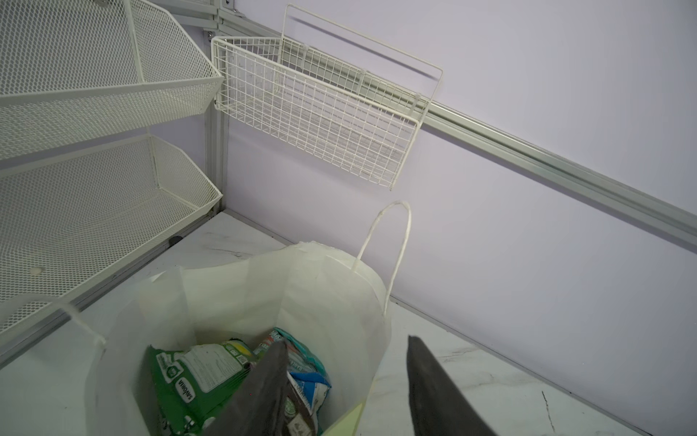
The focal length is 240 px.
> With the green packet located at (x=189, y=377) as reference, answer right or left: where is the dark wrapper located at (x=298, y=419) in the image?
right
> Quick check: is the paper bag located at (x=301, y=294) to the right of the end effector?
no
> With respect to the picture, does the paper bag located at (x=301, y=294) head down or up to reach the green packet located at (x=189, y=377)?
down
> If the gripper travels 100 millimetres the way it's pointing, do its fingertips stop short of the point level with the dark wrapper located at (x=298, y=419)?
no
